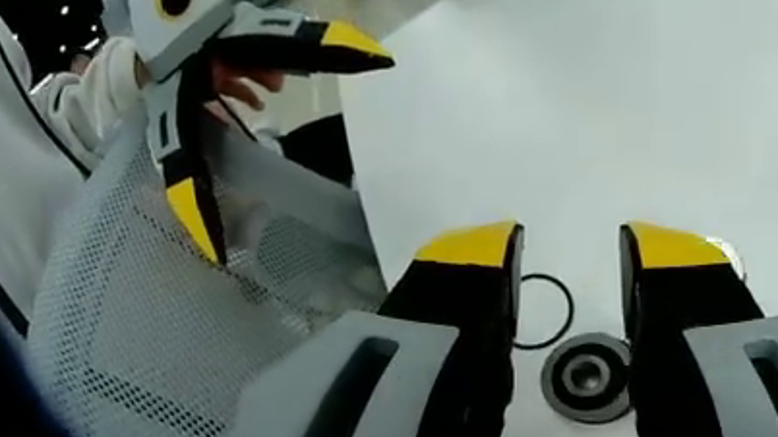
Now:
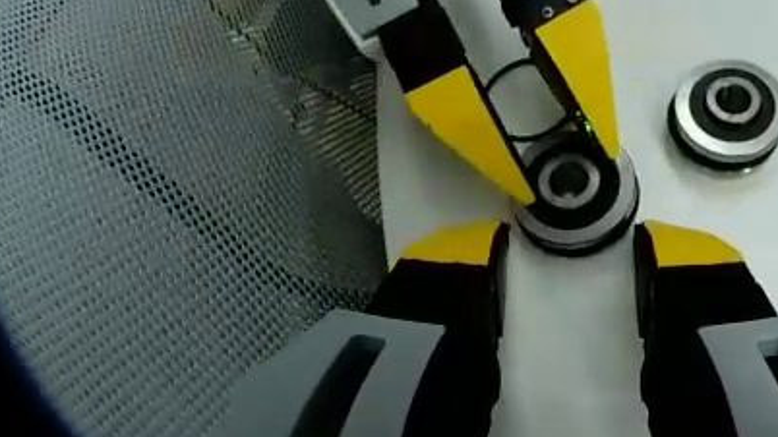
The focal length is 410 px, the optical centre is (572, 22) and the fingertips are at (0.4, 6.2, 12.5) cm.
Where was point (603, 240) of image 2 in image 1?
[620, 414]
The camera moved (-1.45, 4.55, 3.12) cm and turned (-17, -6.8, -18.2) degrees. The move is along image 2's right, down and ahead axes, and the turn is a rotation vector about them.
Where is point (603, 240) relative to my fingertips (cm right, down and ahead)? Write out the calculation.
Match in image 1: (620, 414)
Lens distortion: too large to triangulate
Depth by eye ≈ 11.1 cm
Right of the camera ≈ 0.9 cm
Down from the camera ≈ 6.6 cm
Offset = (right, down, depth) − fingertips = (0.9, 6.6, 11.1) − (0.4, 6.2, 12.5) = (0.5, 0.4, -1.4) cm
Between the fingers? yes
